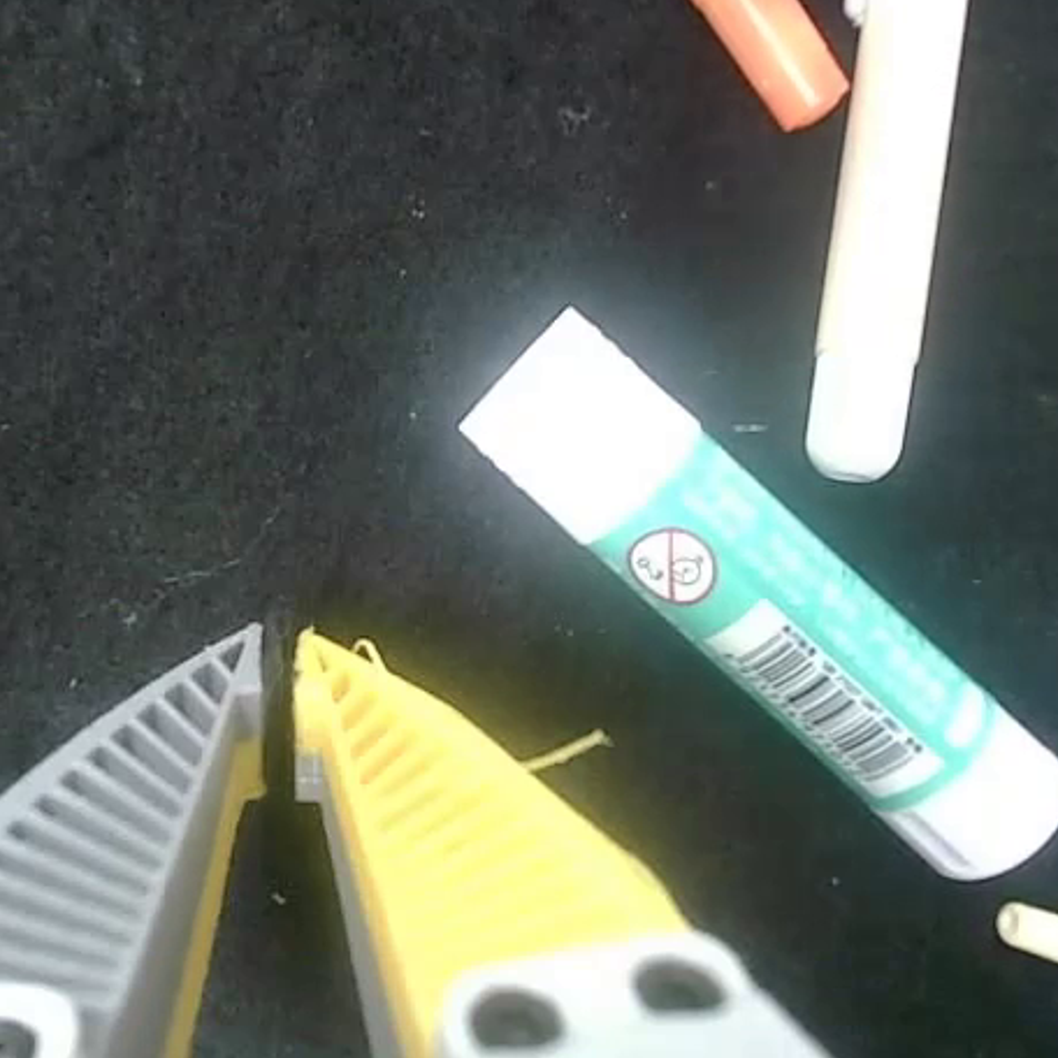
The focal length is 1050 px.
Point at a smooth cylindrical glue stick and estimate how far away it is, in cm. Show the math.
Location: (769, 590)
Opposite edges: (510, 364), (1037, 850)
Apparent size = sqrt((1037 - 510)^2 + (850 - 364)^2) = 717 px
Actual size: about 8.0 cm
Depth = focal length * actual size / apparent size = 1050 * 8.0 / 717 = 11.7 cm
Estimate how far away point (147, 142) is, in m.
0.138
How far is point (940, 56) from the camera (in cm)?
13.9
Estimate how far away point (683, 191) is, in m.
0.141
